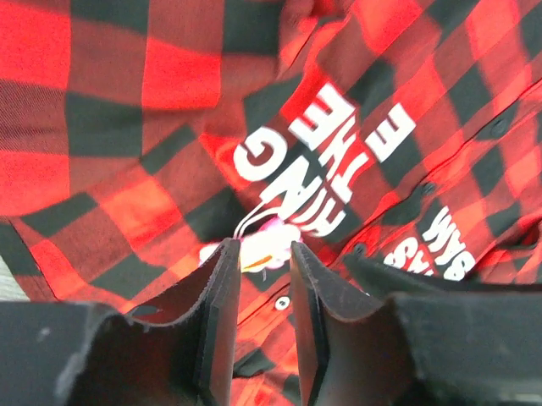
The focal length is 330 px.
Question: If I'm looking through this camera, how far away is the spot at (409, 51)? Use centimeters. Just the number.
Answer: 24

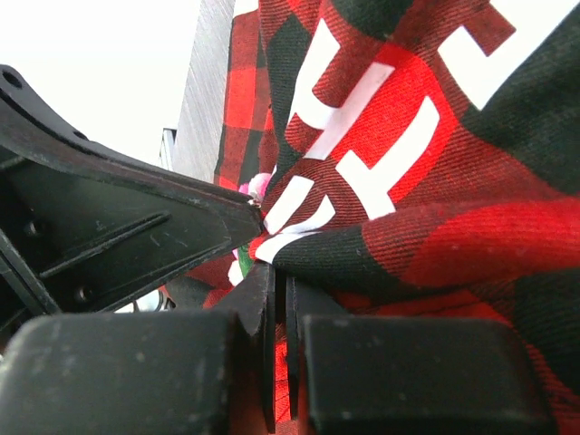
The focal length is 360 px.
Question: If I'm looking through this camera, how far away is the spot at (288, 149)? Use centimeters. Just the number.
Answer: 12

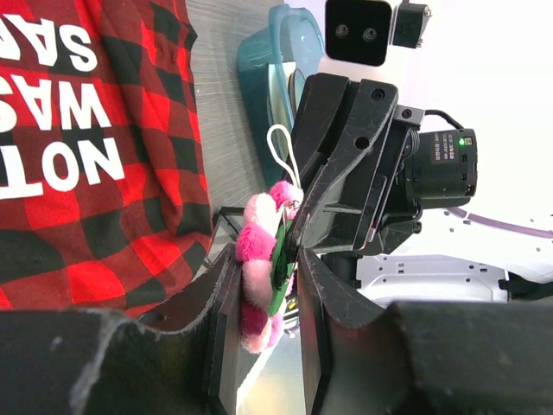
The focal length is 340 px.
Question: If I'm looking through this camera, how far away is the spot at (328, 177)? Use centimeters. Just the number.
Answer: 17

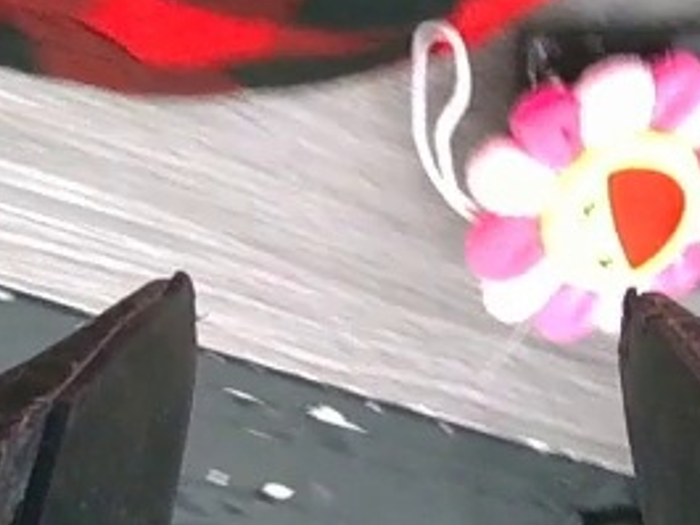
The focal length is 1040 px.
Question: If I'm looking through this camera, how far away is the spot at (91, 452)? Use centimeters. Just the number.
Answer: 10

